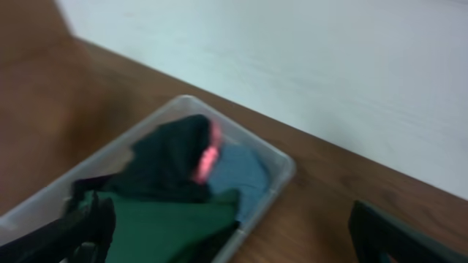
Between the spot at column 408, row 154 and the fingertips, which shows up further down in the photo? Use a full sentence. The fingertips are further down in the photo.
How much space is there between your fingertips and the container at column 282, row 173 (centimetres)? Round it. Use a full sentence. The container at column 282, row 173 is located 32 cm from the end effector's fingertips.
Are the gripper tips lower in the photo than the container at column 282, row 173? Yes.
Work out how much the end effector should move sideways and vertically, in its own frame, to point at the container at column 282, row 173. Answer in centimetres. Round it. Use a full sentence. In the gripper frame, pointing the fingers straight at the container at column 282, row 173 calls for a shift of 8 cm to the right and 16 cm down.
